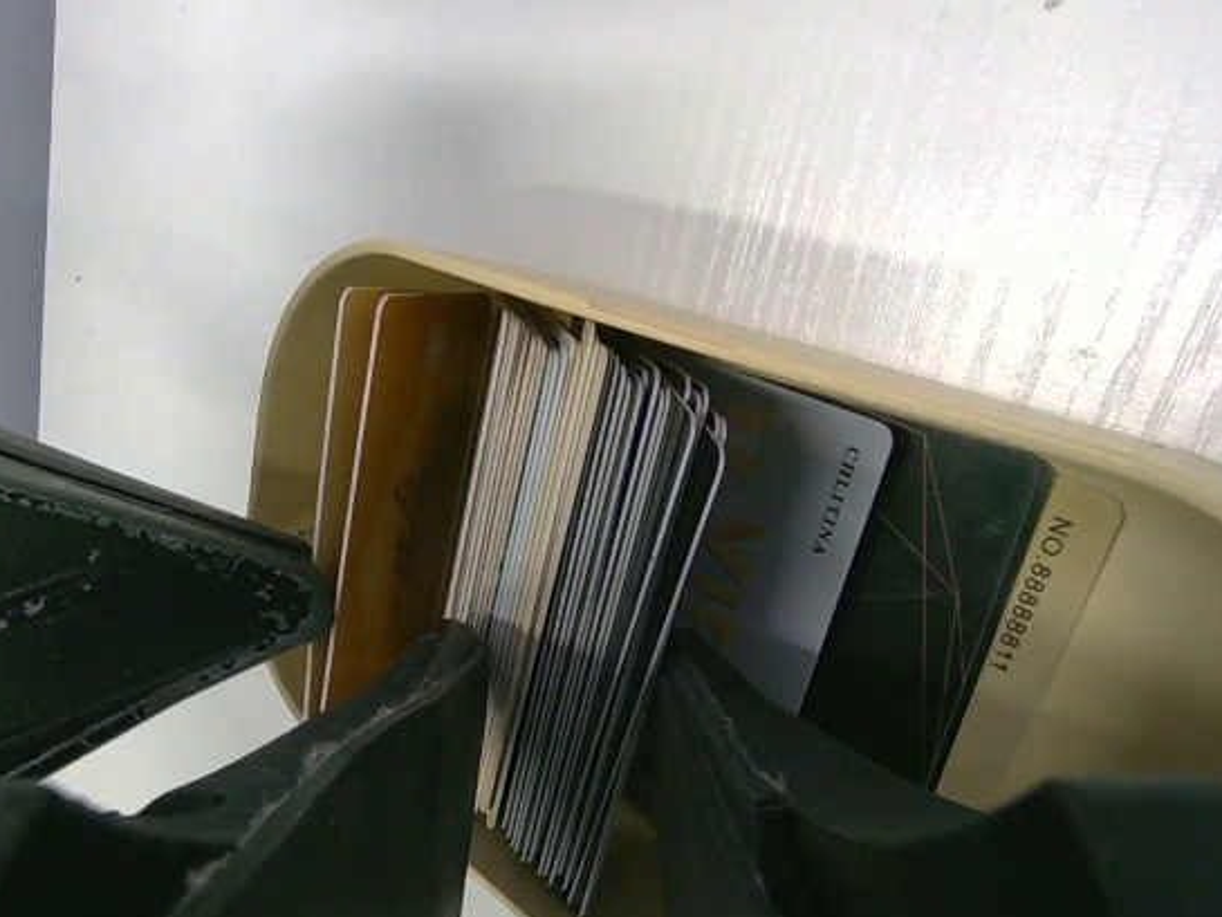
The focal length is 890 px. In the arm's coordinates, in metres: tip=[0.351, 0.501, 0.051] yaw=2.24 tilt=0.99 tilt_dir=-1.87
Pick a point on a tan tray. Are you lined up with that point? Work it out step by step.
Tan tray: at (1160, 667)
Spot straight below the gripper: (570, 646)
Gap right in the picture ≈ 0.081 m
Gap up in the picture ≈ 0.005 m (as if seen from straight overhead; perspective puts the point's pixel below the landing spot)
Picture right, in the arm's axes = (cos(yaw), sin(yaw)) = (cos(2.24), sin(2.24)) = (-0.620, 0.784)
Picture up, in the arm's axes = (-sin(yaw), cos(yaw)) = (-0.784, -0.620)
Move = gap right * picture right + gap up * picture up = 0.081 * (-0.620, 0.784) + 0.005 * (-0.784, -0.620) = (-0.054, 0.060) m
Target = tip + move = (0.351, 0.501) + (-0.054, 0.060) = (0.297, 0.561) m
Distance to move = sqrt((-0.054)^2 + 0.060^2) = 0.081 m
Lined up (within 0.02 m)? 0.081 >= 0.02, so no
